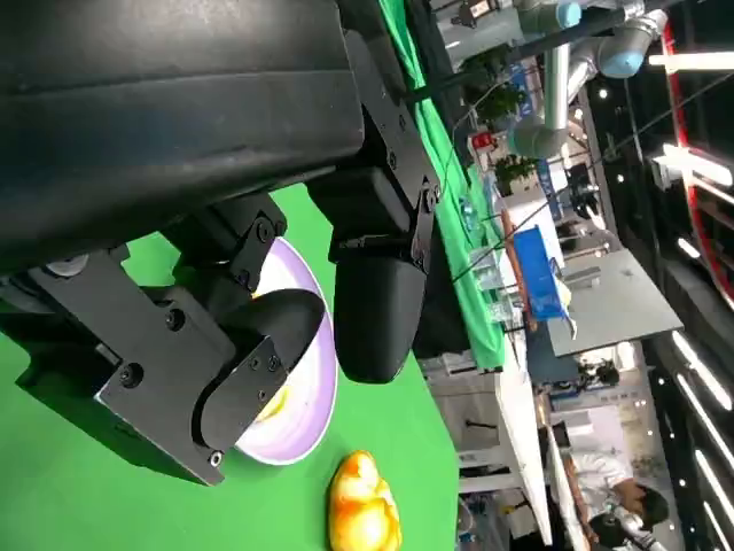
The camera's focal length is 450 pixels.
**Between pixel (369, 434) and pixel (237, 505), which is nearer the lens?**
Pixel (237, 505).

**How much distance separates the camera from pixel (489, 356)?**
99.2 centimetres.

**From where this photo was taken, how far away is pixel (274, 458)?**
32.2 centimetres.

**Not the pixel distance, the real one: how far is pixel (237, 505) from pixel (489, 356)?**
77.3 centimetres.

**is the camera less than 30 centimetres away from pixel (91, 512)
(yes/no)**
Yes.

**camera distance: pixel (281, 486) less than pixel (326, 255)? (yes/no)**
Yes.

